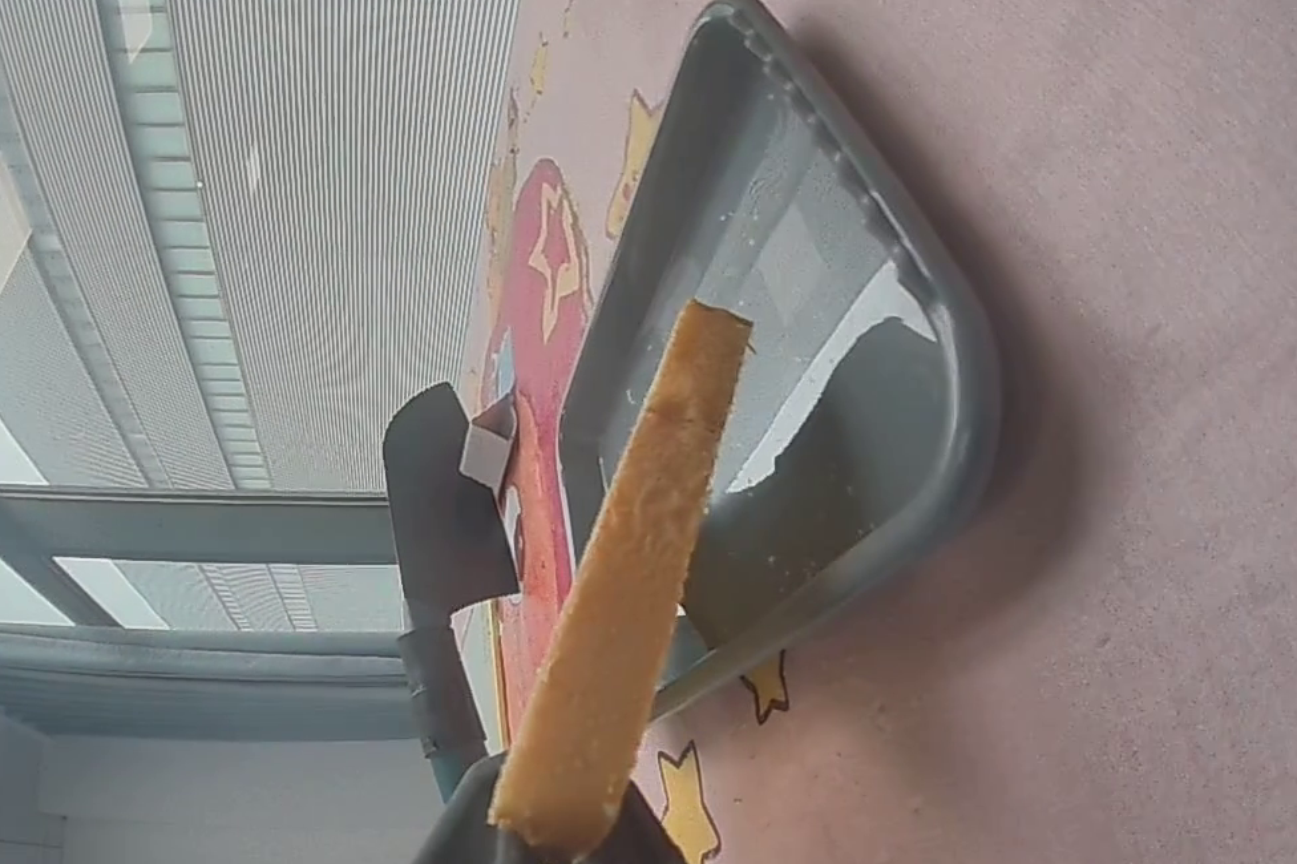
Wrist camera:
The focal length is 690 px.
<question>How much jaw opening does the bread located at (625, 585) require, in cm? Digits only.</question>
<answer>1.2</answer>
